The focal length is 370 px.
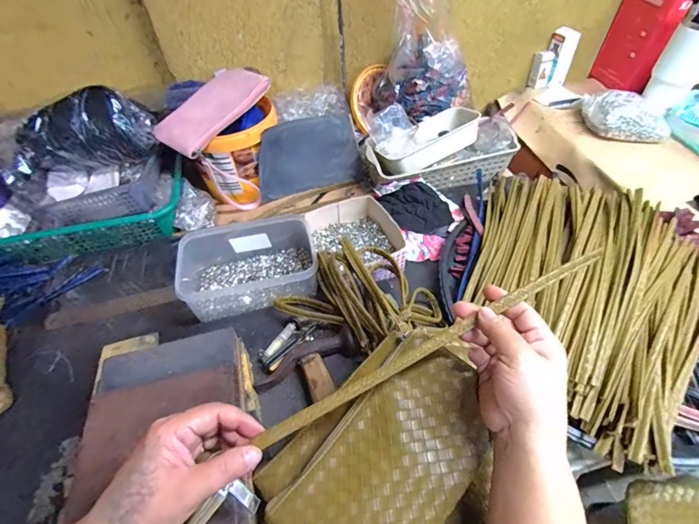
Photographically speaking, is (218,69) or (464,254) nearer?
(464,254)

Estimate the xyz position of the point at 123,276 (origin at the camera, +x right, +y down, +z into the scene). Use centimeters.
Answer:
(-37.9, 2.5, 61.7)

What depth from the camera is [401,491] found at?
292mm

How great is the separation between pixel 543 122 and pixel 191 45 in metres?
0.76

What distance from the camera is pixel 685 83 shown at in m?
0.75

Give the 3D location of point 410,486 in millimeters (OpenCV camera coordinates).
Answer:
(49, 179, 293)

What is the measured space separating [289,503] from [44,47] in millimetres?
954

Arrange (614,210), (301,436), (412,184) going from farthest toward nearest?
(412,184) > (614,210) > (301,436)

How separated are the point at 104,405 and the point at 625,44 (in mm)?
1188

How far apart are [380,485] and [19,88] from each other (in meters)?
1.06

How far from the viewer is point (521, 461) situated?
0.25m

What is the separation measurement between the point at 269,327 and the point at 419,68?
0.58 metres

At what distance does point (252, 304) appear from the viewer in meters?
0.55

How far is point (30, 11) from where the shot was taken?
25.81 inches

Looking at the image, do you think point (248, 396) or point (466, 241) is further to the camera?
point (466, 241)

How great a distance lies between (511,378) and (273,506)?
219mm

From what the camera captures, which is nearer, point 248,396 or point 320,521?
point 320,521

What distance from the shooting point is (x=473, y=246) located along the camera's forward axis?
1.914 ft

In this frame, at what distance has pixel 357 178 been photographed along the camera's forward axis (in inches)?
30.02

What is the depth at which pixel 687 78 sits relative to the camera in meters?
0.75

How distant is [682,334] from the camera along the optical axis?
439 millimetres

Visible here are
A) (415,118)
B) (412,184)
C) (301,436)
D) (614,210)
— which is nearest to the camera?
(301,436)

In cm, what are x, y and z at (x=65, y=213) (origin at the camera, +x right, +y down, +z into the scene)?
(-45.7, -7.8, 59.3)
